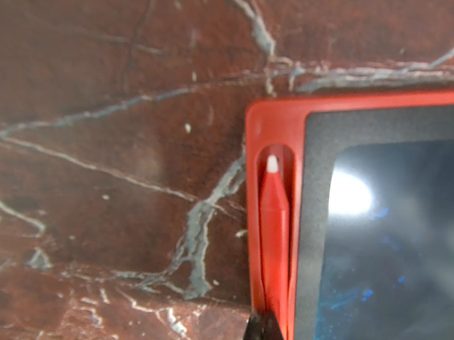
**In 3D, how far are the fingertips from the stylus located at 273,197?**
~53 millimeters

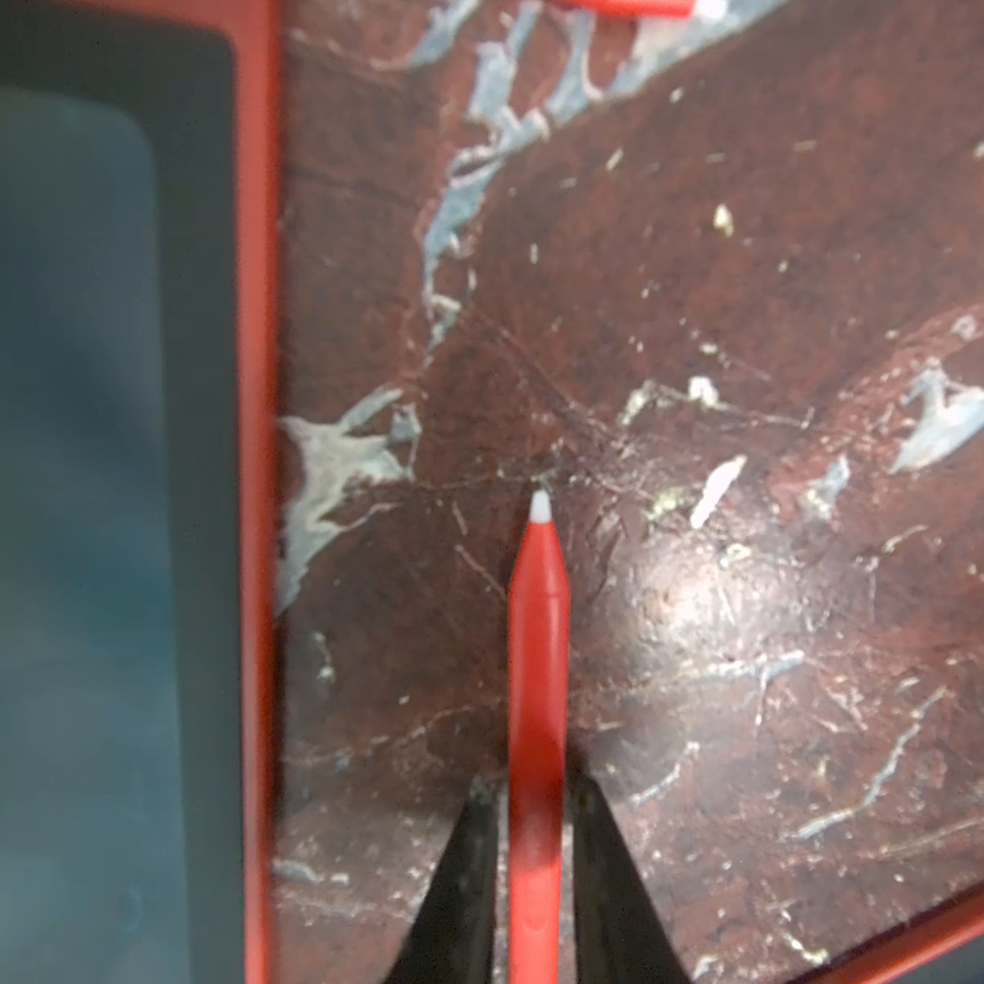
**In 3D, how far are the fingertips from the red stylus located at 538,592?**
~39 millimeters

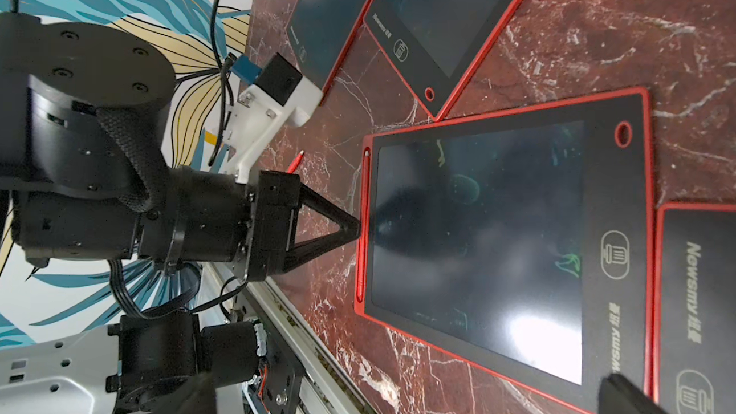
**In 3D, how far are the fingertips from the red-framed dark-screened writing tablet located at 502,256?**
~141 millimeters

